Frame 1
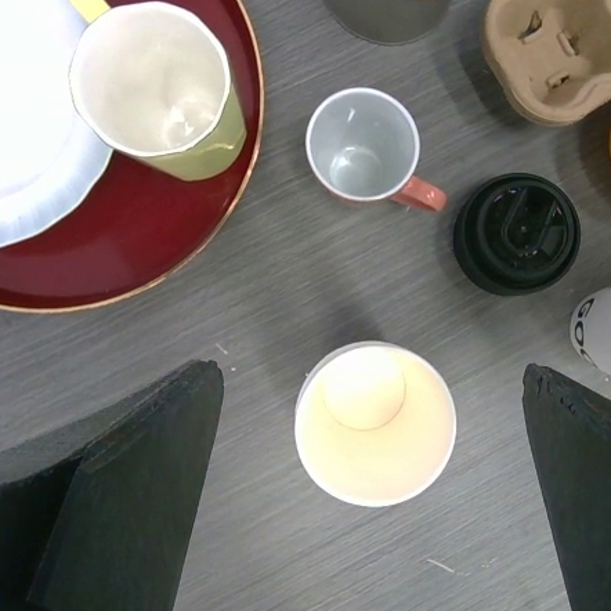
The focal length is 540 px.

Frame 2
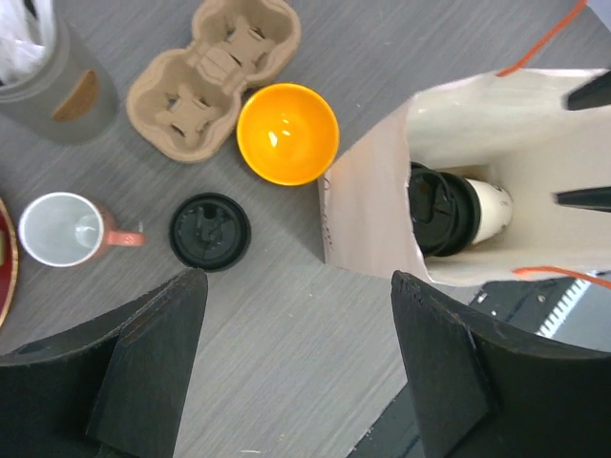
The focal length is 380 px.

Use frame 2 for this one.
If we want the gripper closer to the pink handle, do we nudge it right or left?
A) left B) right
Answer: A
